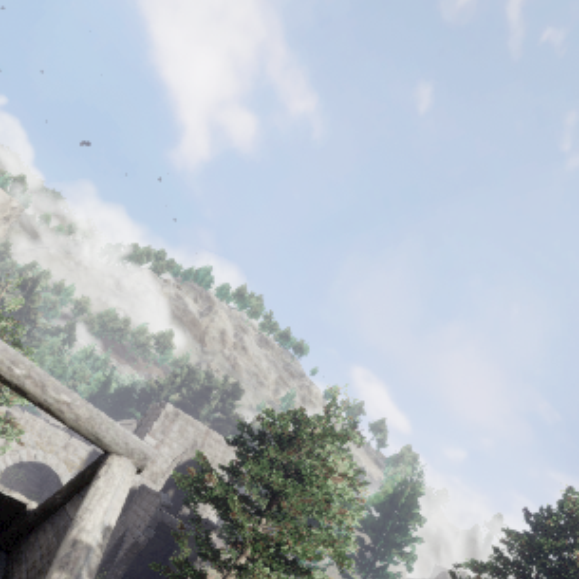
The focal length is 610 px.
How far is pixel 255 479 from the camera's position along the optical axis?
1546 cm

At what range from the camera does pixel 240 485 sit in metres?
24.9

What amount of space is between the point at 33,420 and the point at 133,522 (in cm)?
870

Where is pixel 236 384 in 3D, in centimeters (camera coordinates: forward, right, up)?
(7093, -625, -1180)

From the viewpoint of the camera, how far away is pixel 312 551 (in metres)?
13.8

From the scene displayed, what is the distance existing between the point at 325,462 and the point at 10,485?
1431 inches

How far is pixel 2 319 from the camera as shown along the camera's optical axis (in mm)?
22204

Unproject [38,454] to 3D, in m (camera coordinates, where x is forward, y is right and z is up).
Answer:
(32.47, -13.69, -9.27)

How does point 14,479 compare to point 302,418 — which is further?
point 14,479

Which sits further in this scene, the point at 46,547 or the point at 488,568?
the point at 488,568

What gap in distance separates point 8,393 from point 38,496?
1073 inches

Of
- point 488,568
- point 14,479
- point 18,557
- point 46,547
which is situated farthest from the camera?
point 14,479

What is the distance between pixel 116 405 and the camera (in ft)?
243

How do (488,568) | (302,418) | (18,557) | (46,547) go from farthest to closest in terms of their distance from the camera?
(488,568), (302,418), (18,557), (46,547)

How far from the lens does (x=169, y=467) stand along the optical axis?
32.8 meters

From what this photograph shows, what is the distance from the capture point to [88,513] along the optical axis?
6916 mm

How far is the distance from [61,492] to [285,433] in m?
7.92

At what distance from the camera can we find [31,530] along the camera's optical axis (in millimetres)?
9810

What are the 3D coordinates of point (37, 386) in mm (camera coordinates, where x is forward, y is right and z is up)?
(8152, -3384, -1376)

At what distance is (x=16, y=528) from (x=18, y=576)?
7.13 feet

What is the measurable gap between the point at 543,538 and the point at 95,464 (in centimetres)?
1527

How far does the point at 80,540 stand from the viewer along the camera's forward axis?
6.41 meters
